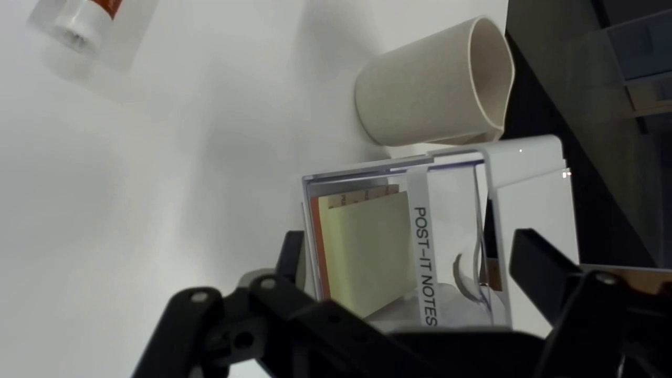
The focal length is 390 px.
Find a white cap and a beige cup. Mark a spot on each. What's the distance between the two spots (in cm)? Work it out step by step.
White cap: at (82, 24), depth ≈ 16.7 cm
Beige cup: at (432, 88), depth ≈ 26.4 cm
Gap across the image ≈ 17.5 cm
Depth gap = 26.4 - 16.7 = 9.7 cm
Distance = sqrt(gap across the image^2 + depth gap^2) = sqrt(17.5^2 + 9.7^2) = 20.0 cm
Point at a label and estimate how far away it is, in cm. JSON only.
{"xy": [416, 174], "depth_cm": 19.9}
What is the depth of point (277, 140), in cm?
26.1
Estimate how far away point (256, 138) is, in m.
0.249
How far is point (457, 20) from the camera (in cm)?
45.4
